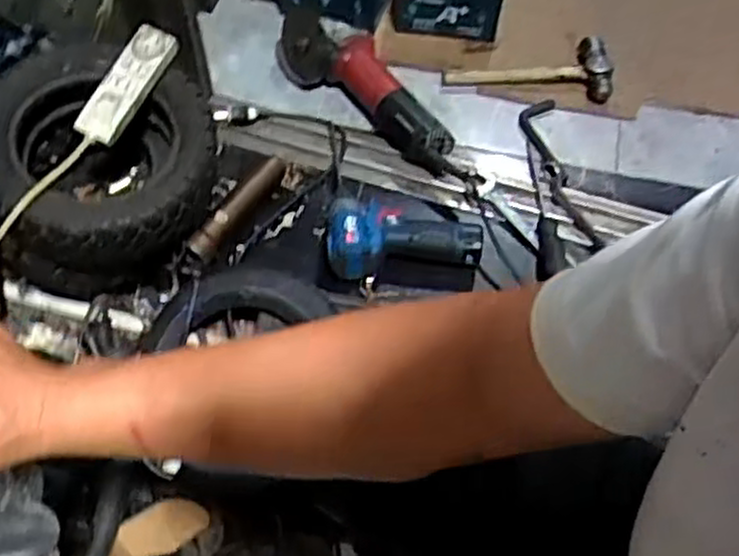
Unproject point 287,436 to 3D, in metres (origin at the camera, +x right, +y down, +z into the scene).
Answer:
(-0.045, 0.086, 0.434)

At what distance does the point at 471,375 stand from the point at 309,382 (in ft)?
0.29

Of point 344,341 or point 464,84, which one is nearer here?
point 344,341

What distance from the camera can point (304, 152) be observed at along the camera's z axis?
1075mm

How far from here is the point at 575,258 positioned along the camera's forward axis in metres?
1.00

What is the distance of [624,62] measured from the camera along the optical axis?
1.15 m

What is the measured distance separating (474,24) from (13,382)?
3.019 ft

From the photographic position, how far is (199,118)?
0.90 meters

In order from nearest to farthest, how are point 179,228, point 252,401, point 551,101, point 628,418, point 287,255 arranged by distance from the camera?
point 628,418
point 252,401
point 179,228
point 287,255
point 551,101

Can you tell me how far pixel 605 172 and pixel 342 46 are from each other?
0.40 metres

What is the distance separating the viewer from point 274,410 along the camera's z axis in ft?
1.43

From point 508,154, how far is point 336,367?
28.13 inches

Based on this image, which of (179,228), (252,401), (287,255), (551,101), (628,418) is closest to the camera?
(628,418)

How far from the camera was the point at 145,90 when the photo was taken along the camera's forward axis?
0.88 meters

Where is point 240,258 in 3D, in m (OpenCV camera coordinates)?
(-0.159, -0.024, 0.980)

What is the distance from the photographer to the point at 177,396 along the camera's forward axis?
437mm

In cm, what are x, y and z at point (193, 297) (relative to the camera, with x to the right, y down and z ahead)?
(-21.1, 2.3, 95.4)

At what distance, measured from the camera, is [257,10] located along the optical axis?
4.078 ft

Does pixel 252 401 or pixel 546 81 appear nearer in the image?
pixel 252 401

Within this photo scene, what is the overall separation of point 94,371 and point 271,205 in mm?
595

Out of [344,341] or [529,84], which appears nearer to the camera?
[344,341]

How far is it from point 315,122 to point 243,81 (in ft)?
0.42

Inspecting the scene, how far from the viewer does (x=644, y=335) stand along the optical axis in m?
0.36
